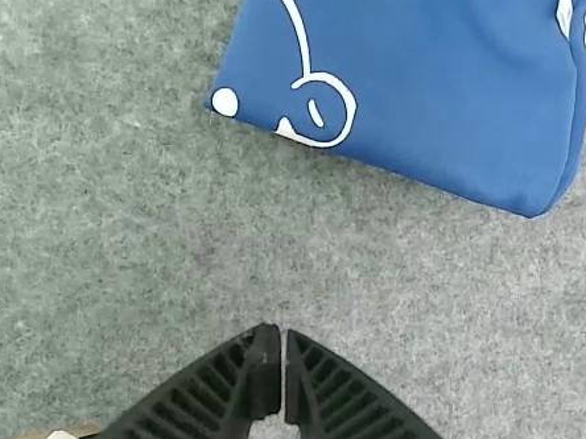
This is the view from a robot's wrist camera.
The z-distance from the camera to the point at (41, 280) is 22.7 centimeters.
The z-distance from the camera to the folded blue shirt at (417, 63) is 22.6 centimeters.
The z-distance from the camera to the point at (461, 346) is 27.5 centimeters.
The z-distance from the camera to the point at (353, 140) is 22.3 centimeters.
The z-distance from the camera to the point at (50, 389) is 22.7 centimeters.
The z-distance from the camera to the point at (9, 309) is 22.4 centimeters.
